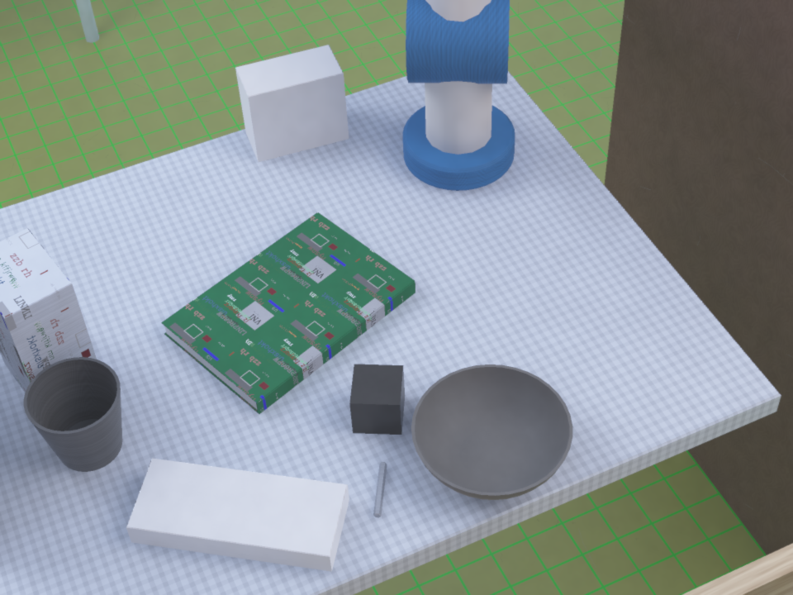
Prompt: Tell me the distance between the camera and the cup @ (x=77, y=406).
Response: I'd estimate 4.3 feet.

Prompt: At what distance from the camera does the cube @ (x=377, y=399) appear?
Response: Looks like 4.1 feet.

Prompt: For pixel (x=286, y=368) and pixel (x=399, y=164), whose distance to the camera is larger?
Response: pixel (x=399, y=164)

Prompt: What margin of depth does pixel (x=467, y=247) have over pixel (x=190, y=481)?
Response: 0.7 feet behind.

